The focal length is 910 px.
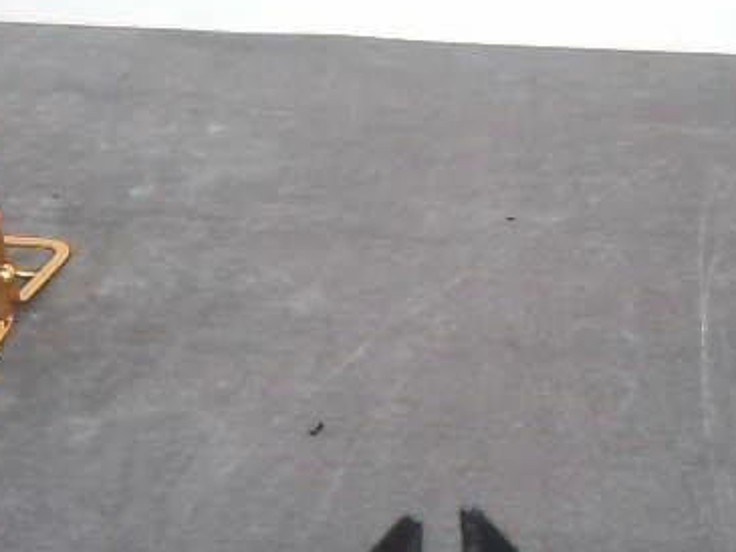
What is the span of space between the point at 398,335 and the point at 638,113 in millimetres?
283

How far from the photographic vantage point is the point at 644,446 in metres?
0.298

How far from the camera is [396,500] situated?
27.9cm

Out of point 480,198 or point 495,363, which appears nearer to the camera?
point 495,363

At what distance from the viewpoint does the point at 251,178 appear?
0.478 metres

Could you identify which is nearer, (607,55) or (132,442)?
(132,442)

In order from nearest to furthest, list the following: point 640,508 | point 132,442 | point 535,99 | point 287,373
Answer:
point 640,508 < point 132,442 < point 287,373 < point 535,99

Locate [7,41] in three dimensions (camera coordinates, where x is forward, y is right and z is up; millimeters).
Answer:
(668, -248, 162)

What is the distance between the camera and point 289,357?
34.4cm

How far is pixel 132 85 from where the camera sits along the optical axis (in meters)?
0.593

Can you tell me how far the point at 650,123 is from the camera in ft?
1.787

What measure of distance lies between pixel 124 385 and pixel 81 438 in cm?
2.9

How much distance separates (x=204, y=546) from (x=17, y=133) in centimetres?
33.8

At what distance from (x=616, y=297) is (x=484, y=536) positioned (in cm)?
28.0

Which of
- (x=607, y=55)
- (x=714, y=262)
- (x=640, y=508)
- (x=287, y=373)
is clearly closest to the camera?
(x=640, y=508)

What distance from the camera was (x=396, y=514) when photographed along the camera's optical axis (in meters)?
0.274

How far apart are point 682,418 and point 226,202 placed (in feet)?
0.805

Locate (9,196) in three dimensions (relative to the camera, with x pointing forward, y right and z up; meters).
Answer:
(0.460, -0.172, 0.038)

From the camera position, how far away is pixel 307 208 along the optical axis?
448 millimetres

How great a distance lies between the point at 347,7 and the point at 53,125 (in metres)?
0.239

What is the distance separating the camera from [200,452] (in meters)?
0.300

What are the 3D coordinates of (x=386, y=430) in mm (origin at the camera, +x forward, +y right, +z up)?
(307, 6, -52)

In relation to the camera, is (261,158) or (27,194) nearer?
(27,194)
